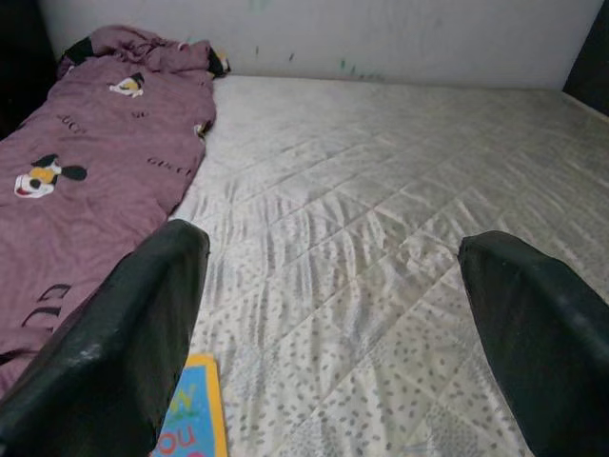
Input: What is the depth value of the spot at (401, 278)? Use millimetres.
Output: 607 mm.
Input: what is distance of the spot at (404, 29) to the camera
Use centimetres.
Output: 130.1 cm.
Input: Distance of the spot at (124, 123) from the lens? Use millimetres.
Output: 914 mm.
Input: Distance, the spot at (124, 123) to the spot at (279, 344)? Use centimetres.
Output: 69.7 cm.
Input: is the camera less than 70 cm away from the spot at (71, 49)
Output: No.
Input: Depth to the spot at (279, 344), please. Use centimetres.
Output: 49.9 cm.
